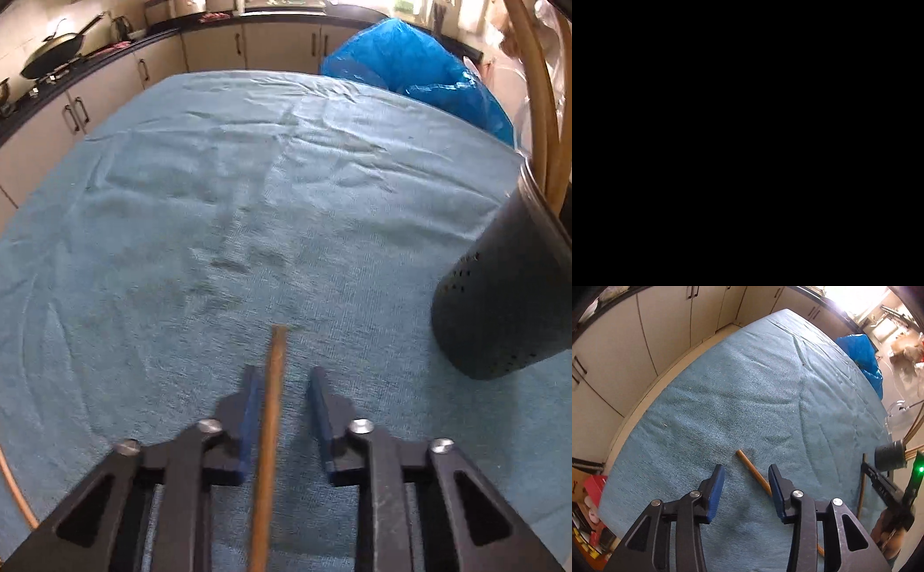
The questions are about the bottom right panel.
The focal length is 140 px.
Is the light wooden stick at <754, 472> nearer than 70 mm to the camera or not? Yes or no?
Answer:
no
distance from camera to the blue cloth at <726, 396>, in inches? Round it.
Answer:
6 in
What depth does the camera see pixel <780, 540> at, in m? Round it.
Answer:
0.12 m
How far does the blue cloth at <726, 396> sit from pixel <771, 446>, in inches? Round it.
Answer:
3 in
